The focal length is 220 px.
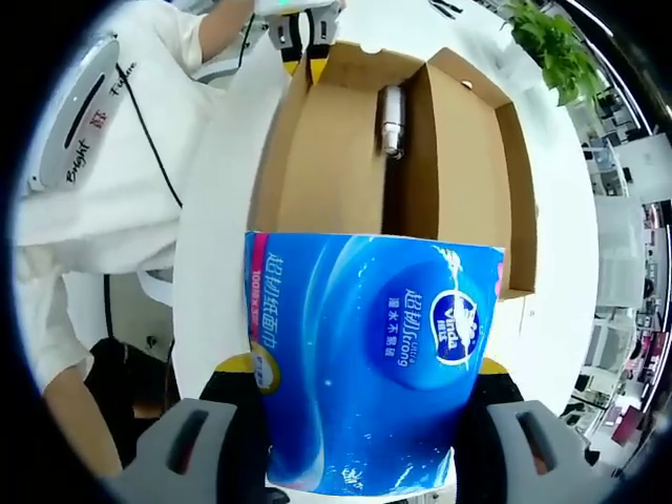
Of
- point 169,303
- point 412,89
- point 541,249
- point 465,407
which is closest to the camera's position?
point 465,407

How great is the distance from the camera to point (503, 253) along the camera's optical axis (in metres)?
0.065

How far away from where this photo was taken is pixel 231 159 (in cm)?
23.6

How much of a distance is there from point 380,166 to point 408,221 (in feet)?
0.287

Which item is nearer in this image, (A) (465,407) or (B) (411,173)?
(A) (465,407)

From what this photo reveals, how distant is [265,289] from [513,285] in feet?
0.972

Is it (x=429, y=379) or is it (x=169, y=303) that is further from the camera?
(x=169, y=303)

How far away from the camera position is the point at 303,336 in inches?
2.37

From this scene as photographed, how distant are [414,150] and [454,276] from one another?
0.221 m

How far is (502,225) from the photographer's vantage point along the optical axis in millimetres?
235

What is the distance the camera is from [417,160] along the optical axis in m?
0.227

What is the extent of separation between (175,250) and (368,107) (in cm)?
33.3

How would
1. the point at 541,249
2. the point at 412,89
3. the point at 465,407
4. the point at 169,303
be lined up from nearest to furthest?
1. the point at 465,407
2. the point at 412,89
3. the point at 169,303
4. the point at 541,249

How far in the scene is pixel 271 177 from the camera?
0.182 meters

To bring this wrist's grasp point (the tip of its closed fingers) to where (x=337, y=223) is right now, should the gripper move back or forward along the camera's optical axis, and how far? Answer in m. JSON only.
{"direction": "forward", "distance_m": 0.129}

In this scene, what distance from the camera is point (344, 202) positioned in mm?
259

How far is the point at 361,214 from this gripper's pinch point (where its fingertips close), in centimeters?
17.0

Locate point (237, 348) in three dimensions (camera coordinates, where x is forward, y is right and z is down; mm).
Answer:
(230, -145, 115)

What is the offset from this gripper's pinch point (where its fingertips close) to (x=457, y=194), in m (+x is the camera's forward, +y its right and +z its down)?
(0.068, 0.090, -0.115)

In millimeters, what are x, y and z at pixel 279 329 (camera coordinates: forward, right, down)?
(61, -22, 22)

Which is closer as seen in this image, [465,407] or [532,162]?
[465,407]

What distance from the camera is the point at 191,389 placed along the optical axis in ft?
0.687

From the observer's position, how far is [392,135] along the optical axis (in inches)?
9.83

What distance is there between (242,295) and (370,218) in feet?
0.590

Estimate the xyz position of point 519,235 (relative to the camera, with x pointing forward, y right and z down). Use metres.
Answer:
(0.235, 0.220, -0.027)

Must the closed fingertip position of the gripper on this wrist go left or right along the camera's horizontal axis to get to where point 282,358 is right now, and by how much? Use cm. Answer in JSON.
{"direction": "left", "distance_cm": 3.3}

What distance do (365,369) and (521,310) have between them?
0.419m
